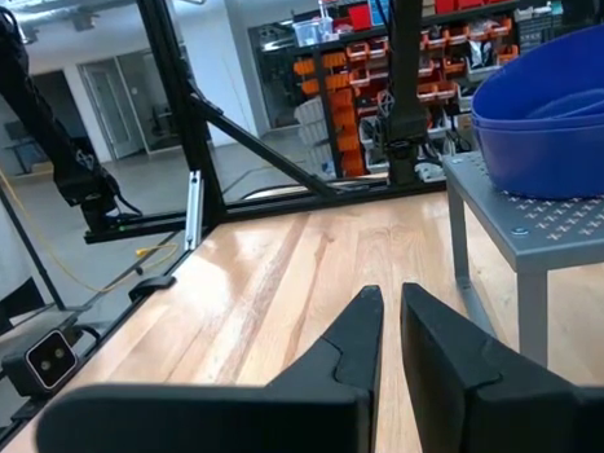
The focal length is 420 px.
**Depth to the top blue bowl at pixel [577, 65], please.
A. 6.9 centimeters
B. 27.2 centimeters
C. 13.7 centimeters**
B.

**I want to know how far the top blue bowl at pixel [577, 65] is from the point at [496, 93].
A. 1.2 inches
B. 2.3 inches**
B.

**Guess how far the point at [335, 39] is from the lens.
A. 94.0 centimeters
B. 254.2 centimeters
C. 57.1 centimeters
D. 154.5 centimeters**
B.

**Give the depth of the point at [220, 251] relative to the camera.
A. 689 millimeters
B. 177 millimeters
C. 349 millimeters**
A.

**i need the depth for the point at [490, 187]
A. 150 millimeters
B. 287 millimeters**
B.

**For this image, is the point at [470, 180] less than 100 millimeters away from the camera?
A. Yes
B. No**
B.

